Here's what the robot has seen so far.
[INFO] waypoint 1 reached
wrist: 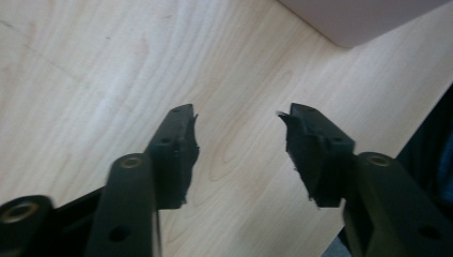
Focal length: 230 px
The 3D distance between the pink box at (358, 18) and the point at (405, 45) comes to 7.2cm.
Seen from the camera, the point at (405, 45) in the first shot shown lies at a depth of 20.7cm.
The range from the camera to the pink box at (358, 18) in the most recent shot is 17.2cm.
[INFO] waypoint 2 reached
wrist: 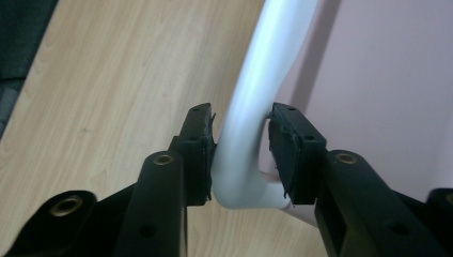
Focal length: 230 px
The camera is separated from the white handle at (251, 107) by 10.5cm.
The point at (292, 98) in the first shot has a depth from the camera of 21.4cm.
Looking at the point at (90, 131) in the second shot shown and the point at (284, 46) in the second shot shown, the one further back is the point at (90, 131) in the second shot shown.
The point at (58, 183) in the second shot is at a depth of 36.0cm.
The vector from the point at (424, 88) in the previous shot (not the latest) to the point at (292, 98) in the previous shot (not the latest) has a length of 12.0cm.
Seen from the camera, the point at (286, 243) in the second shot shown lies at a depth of 32.8cm.
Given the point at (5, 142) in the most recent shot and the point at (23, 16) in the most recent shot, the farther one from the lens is the point at (23, 16) in the most recent shot.
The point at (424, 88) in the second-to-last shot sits 21.0cm from the camera.
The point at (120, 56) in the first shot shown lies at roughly 21.7cm from the camera.
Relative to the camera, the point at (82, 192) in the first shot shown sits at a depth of 22.9cm.
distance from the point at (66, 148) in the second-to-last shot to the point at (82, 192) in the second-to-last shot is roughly 4.6cm
